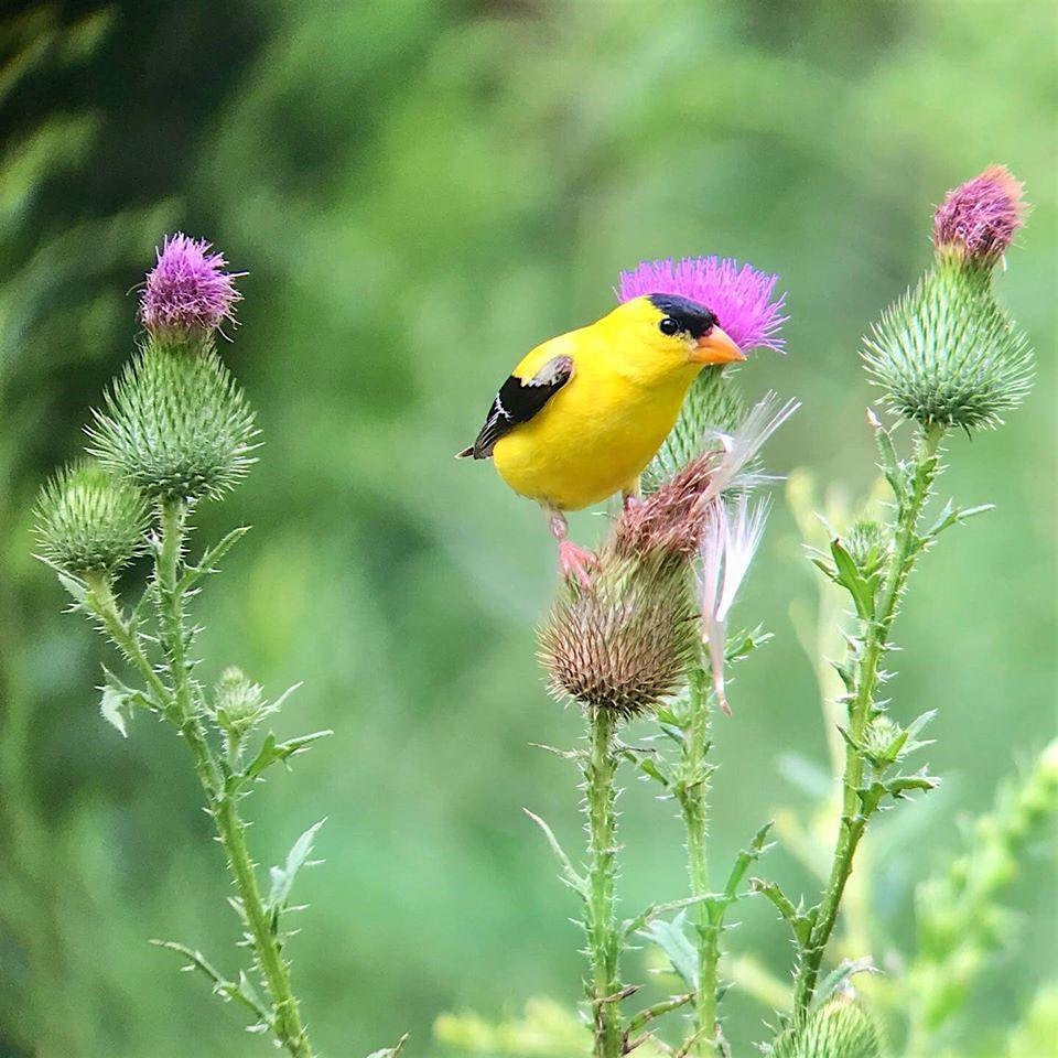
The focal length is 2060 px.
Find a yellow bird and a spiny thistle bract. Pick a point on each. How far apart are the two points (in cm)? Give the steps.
Yellow bird: at (597, 407), depth ≈ 45.8 cm
Spiny thistle bract: at (957, 317), depth ≈ 44.9 cm
Offset across the image ≈ 8.0 cm
Depth offset = 45.8 - 44.9 = 0.9 cm
Distance = √(offset across the image² + depth offset²) = √(8.0² + 0.9²) = 8.1 cm
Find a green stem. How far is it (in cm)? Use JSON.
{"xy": [864, 711], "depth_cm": 38.8}
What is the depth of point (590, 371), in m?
0.468
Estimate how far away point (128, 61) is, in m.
0.615
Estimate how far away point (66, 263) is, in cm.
60.4
